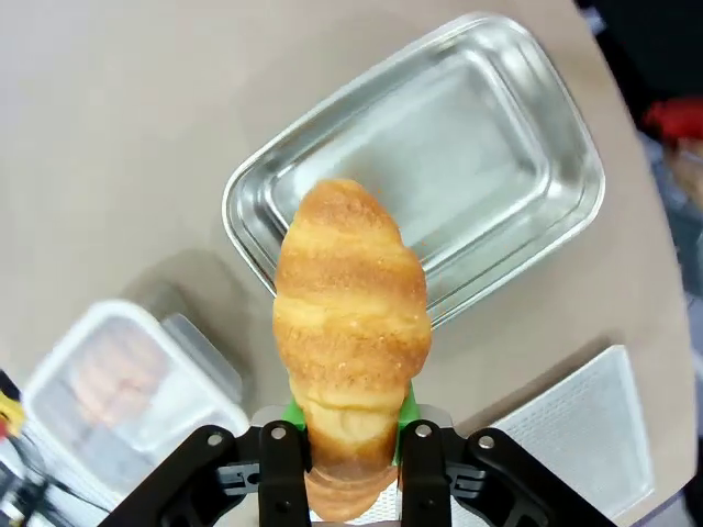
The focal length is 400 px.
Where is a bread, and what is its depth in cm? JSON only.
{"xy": [352, 318], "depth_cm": 10.4}
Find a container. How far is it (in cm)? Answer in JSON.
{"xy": [122, 395], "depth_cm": 25.3}
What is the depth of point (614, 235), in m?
0.249
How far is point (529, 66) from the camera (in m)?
0.172
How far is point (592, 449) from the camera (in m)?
0.322
